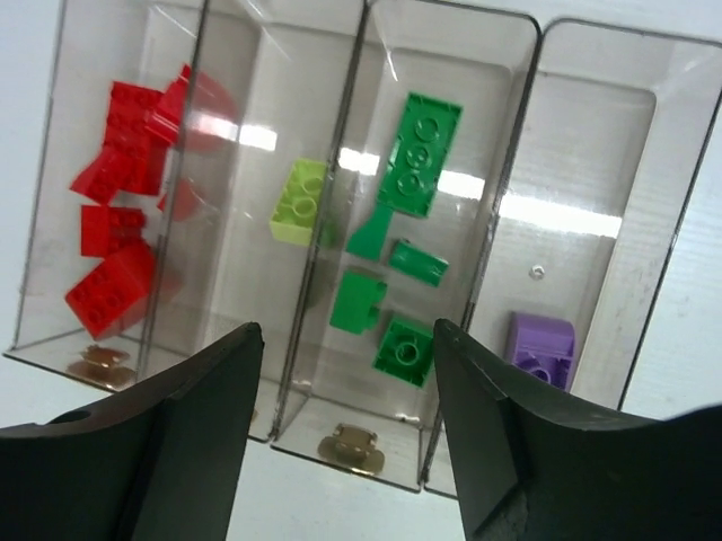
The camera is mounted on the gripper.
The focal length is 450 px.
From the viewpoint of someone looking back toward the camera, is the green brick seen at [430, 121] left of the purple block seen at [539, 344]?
no

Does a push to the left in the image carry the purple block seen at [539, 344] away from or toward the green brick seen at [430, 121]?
toward

